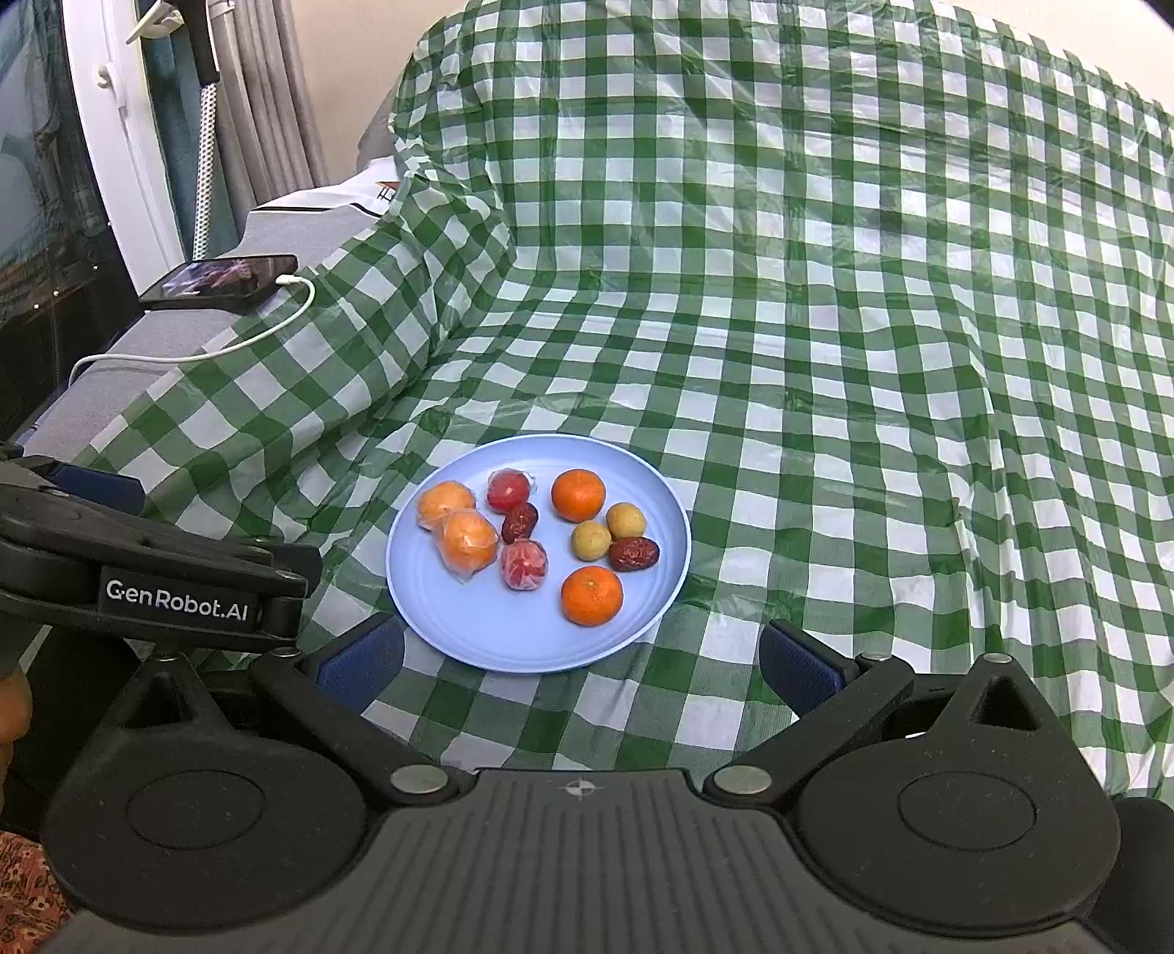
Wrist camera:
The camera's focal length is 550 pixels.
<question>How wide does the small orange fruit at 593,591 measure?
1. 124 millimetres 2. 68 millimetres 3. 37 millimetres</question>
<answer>3</answer>
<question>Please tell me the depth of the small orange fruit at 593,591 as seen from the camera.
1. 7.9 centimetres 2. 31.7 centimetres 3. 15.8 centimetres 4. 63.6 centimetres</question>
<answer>2</answer>
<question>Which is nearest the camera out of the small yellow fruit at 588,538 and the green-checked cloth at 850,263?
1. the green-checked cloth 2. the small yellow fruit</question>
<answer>2</answer>
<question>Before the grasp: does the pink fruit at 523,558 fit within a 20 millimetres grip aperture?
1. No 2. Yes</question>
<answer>1</answer>
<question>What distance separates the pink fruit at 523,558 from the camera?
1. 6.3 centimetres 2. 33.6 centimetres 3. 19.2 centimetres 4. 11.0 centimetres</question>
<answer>2</answer>
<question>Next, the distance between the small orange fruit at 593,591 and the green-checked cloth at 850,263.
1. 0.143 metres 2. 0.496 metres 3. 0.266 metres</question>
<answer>2</answer>
